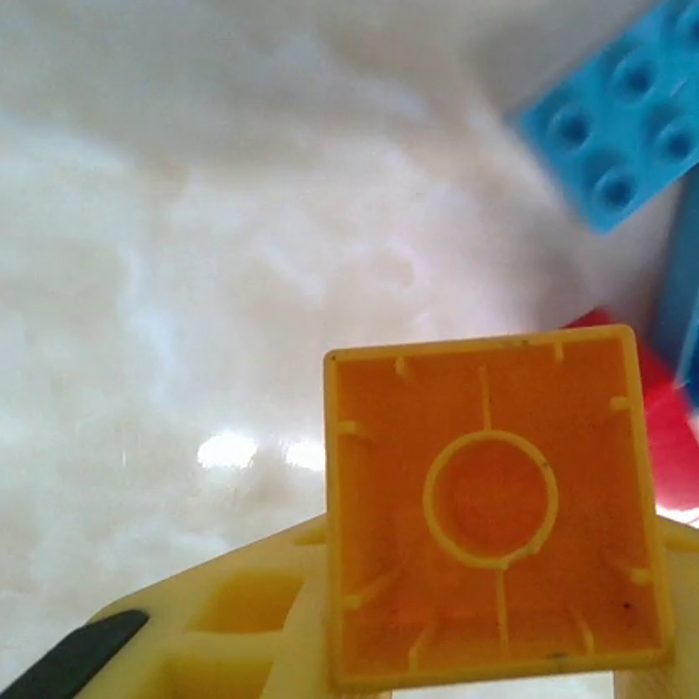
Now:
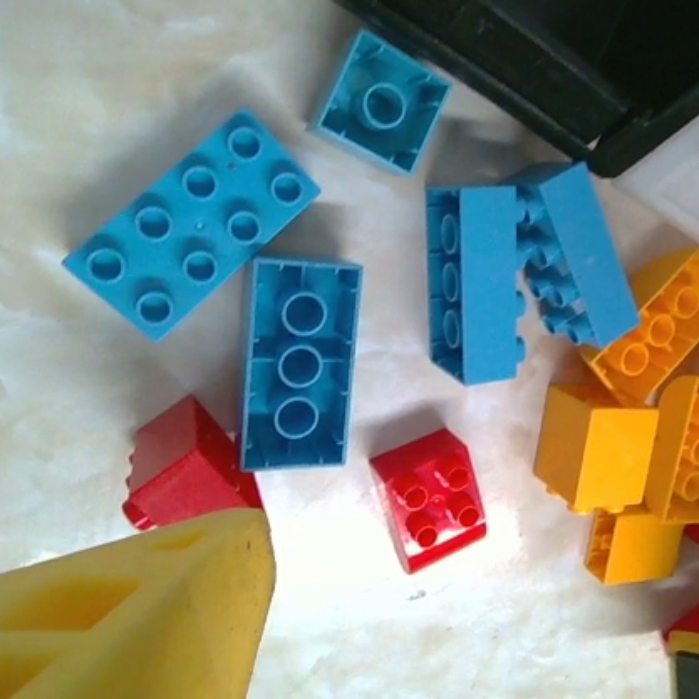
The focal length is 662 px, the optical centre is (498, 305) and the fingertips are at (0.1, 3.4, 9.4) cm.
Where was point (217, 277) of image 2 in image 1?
[687, 160]
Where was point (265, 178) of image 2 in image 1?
out of view
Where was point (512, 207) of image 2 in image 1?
out of view
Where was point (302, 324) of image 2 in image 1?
out of view
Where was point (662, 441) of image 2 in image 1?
out of view
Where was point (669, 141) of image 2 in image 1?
out of view
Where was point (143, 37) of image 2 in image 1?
out of view
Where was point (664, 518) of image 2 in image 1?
out of view
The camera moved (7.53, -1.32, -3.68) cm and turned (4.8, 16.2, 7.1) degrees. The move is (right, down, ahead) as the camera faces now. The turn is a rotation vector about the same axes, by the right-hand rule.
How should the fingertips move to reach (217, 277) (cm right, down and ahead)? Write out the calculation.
Same point in image 1: (687, 160)
Lens distortion: small
Corrected for the turn = (687, 160) rotated by (-4.8, -16.2, -7.1) degrees = (479, 212)
Parallax in x = 479 − 217 = 262 px
Pixels from centre = 479 − 498 = -19 px
Depth = (focal length × move right − pixels from centre × move ahead) ÷ parallax = (662 × 7.53 − (-19) × (-3.68)) ÷ 262 = (4984.86 − 69.92) ÷ 262 = 4914.94 ÷ 262 = 18.8 cm
Right of the camera = (x − centre x) × depth ÷ focal length = (217 − 498) × 18.8 ÷ 662 = -8.0 cm
Down from the camera = (y − centre y) × depth ÷ focal length = (277 − 305) × 18.8 ÷ 662 = -0.8 cm
From the fingertips = (right, down, depth) − fingertips = (-8.0, -0.8, 18.8) − (0.1, 3.4, 9.4) = (-8.1, -4.2, 9.4) cm
Between the fingers? no
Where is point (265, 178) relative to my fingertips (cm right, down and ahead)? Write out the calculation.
Same point in image 1: out of view, so can't triangulate
Depth by eye ≈ 18.7 cm
Right of the camera = (x − centre x) × depth ÷ focal length = (265 − 498) × 18.7 ÷ 662 = -6.6 cm
Down from the camera = (y − centre y) × depth ÷ focal length = (178 − 305) × 18.7 ÷ 662 = -3.6 cm
From the fingertips = (right, down, depth) − fingertips = (-6.6, -3.6, 18.7) − (0.1, 3.4, 9.4) = (-6.7, -7.0, 9.3) cm
Between the fingers? no
